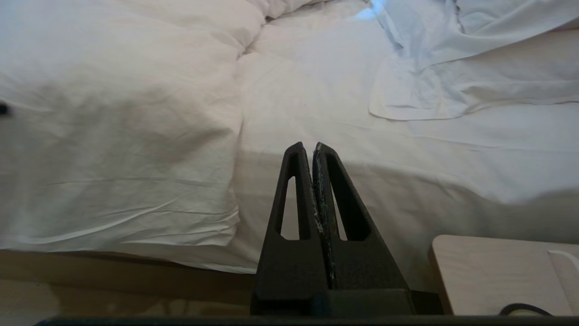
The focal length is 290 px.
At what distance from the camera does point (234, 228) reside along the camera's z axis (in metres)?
0.416

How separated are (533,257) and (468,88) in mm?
228

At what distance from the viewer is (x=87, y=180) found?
0.352 m

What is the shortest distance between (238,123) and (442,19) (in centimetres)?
38.9

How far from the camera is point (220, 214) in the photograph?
0.398 m

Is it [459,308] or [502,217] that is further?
[502,217]

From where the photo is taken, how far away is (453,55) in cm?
41.9

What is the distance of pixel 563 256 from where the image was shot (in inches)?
11.84

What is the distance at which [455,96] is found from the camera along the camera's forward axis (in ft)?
1.329

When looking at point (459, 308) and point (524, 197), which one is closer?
point (459, 308)

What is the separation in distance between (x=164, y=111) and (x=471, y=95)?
41.3cm

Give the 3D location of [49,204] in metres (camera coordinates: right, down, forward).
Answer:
(-0.312, 0.050, 0.367)

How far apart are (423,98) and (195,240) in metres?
0.385

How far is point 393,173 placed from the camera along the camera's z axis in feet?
1.195

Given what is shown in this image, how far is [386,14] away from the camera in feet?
2.641

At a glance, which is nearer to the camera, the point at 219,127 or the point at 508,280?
the point at 508,280

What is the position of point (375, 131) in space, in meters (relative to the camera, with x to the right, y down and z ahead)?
(0.114, -0.048, 0.391)

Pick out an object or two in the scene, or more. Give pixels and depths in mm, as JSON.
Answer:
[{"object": "bare sheet", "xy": [325, 91], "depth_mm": 463}, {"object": "pale wooden tabletop", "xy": [498, 272], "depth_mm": 288}]
